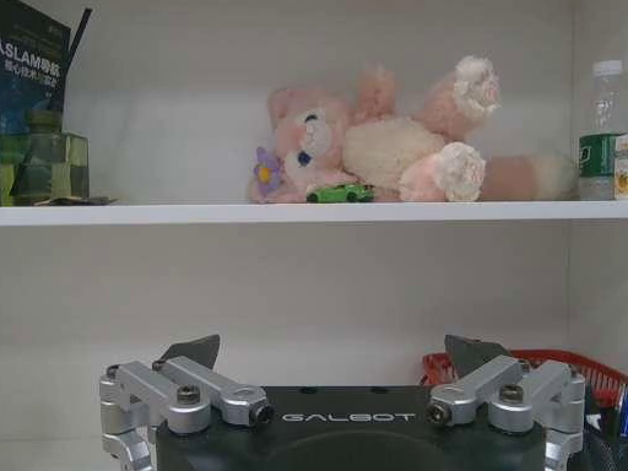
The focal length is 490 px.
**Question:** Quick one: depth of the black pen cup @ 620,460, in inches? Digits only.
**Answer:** 19.4

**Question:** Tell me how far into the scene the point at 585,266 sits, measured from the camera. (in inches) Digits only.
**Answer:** 28.4

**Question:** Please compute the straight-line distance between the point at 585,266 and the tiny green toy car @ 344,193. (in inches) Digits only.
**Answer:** 16.5

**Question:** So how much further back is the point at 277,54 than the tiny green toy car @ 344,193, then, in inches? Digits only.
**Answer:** 6.0

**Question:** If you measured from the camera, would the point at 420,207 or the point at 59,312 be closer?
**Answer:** point at 420,207

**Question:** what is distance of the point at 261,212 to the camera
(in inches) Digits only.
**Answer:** 19.0

